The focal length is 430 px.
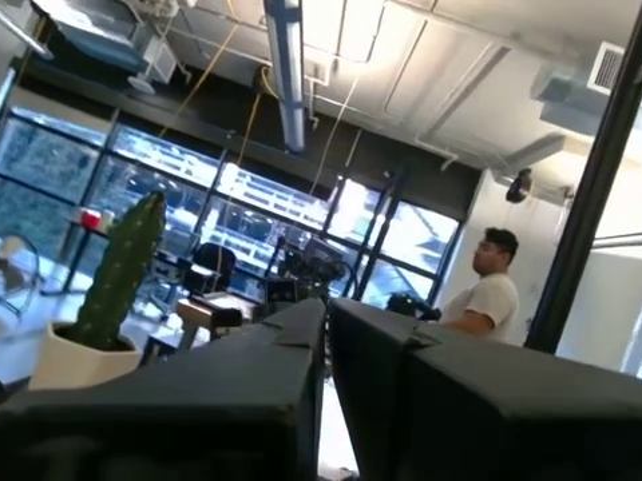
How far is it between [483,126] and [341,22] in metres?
1.726

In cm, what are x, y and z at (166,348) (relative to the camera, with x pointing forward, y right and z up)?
(245.3, -90.2, -62.8)

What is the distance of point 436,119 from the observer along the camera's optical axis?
4.343 metres

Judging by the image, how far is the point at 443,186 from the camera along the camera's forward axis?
506.1 cm

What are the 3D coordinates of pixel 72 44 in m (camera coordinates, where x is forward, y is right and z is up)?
(4.869, -2.920, 2.309)

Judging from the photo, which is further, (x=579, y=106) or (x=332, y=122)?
(x=332, y=122)

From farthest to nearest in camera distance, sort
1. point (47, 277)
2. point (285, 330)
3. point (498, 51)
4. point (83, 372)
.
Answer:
1. point (47, 277)
2. point (498, 51)
3. point (83, 372)
4. point (285, 330)

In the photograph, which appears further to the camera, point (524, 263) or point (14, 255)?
point (524, 263)

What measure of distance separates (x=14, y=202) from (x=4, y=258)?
1.634 metres

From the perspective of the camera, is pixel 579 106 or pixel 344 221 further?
pixel 344 221

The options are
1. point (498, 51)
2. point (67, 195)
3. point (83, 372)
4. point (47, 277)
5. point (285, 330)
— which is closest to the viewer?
point (285, 330)

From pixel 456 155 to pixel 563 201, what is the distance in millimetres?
1231

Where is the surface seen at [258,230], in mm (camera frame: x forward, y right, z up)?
(4812, -702, 111)

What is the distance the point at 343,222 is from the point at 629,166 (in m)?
2.592

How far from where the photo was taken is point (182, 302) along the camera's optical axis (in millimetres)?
1952

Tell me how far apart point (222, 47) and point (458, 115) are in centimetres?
245.8

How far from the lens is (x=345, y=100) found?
463.5 cm

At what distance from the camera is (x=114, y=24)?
4.087m

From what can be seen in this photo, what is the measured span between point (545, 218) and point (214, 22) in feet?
12.968

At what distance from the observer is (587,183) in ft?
2.397

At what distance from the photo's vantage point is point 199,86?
4.987 metres

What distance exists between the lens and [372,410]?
77 millimetres

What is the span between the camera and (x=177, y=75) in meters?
4.986
